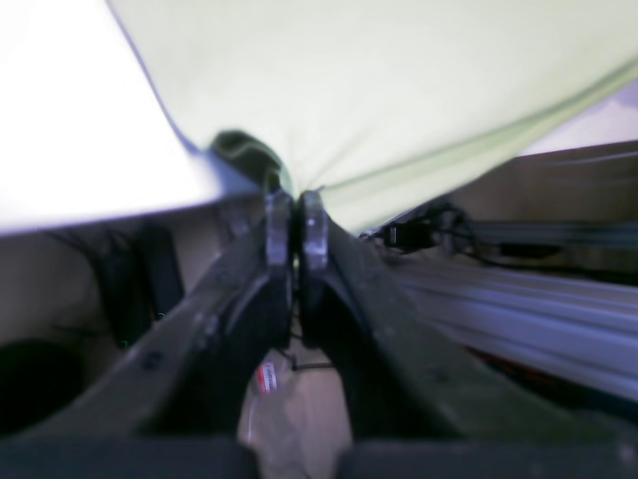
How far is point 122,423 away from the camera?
49 mm

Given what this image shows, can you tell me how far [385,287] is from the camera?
0.257 ft

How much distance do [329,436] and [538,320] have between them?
1013 millimetres

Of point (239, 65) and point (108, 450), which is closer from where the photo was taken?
point (108, 450)

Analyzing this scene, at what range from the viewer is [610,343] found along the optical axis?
0.265 metres

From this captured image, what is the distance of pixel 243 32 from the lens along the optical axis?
15.8 centimetres

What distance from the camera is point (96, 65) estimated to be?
135 mm

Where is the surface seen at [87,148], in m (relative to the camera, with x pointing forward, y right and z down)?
(0.135, -0.090, -0.035)

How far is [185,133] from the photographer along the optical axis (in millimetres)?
150

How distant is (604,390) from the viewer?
26.3 centimetres

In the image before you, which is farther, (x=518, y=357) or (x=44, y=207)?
(x=518, y=357)

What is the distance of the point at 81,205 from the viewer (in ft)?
0.441

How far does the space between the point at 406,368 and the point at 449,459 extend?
0.020 meters

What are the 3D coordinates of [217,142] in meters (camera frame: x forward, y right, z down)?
(0.152, -0.043, -0.041)

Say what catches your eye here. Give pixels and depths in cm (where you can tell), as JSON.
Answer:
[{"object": "metal rail", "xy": [565, 320], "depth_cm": 29.0}, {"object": "cloth", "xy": [399, 86]}]

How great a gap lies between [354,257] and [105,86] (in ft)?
0.403

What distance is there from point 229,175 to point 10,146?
0.081 meters

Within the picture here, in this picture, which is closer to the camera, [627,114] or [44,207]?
[44,207]
